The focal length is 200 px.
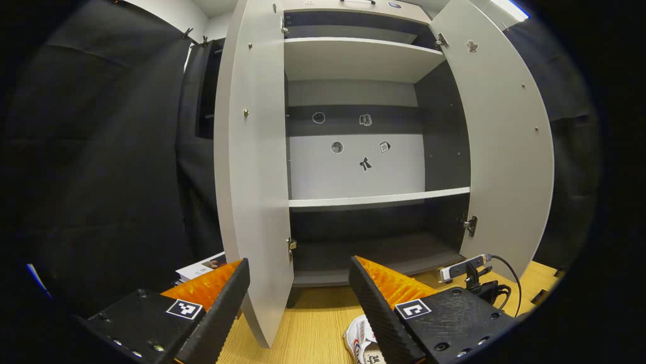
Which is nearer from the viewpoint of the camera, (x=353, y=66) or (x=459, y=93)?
(x=459, y=93)

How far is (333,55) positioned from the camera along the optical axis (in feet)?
1.61

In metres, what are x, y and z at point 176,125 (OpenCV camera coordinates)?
(-0.673, -0.293, 0.711)

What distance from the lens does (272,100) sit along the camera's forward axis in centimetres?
30.9

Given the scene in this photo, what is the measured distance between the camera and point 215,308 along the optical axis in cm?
7.1

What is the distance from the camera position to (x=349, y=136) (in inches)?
27.34

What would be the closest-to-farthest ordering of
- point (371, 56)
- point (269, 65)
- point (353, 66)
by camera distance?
point (269, 65) → point (371, 56) → point (353, 66)

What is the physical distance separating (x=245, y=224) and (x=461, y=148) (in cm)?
57.5

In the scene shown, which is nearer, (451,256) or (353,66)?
(451,256)

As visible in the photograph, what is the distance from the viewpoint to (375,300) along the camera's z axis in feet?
0.30

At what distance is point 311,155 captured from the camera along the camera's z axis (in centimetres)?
70.0

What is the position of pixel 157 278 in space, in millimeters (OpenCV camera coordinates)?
(-671, 473, 527)

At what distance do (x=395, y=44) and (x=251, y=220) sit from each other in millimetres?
612

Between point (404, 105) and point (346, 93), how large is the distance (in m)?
0.23

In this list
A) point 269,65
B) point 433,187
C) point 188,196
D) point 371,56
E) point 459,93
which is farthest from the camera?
point 188,196

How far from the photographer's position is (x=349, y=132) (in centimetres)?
69.3

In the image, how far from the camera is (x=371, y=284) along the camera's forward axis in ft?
0.35

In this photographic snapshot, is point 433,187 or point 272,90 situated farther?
point 433,187

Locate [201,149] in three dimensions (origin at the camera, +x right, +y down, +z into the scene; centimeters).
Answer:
(-53.8, -16.2, 76.3)

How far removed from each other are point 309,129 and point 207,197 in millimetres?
557

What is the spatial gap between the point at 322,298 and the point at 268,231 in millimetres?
374

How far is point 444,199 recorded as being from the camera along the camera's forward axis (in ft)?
1.82

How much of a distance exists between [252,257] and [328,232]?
49.1 cm
